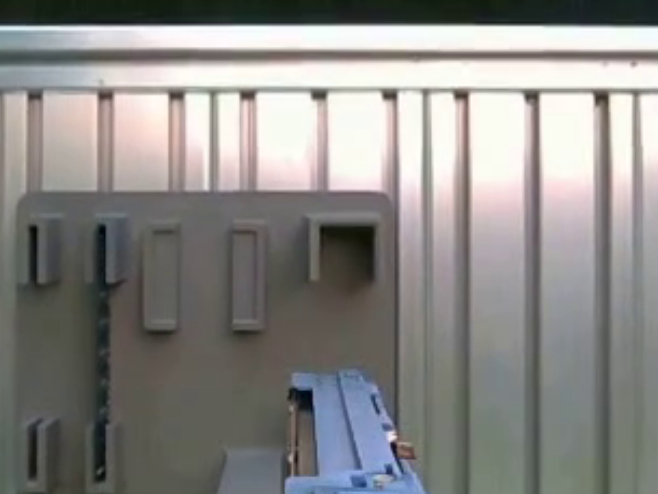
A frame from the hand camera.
(1) Is the spot at pixel [11, 11] nearer the camera than the grey fixture plate @ [206, 344], or is it the reverse?
Solution: grey fixture plate @ [206, 344]
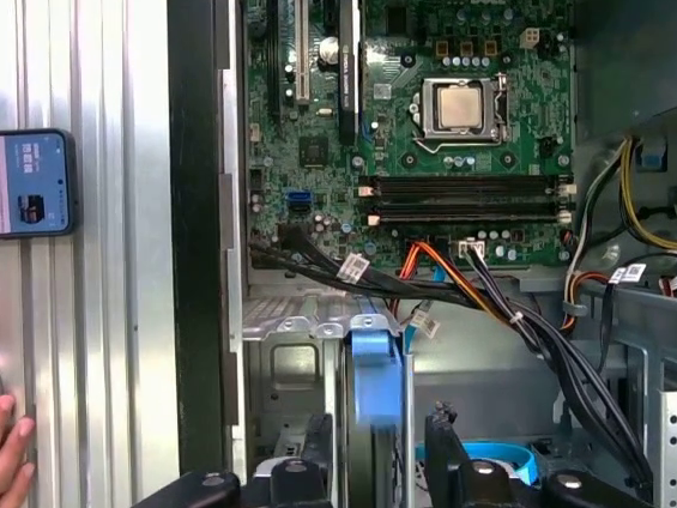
(2) Is the disk @ [374, 392] nearer the camera than the motherboard @ [400, 100], or is it the reverse?
Solution: disk
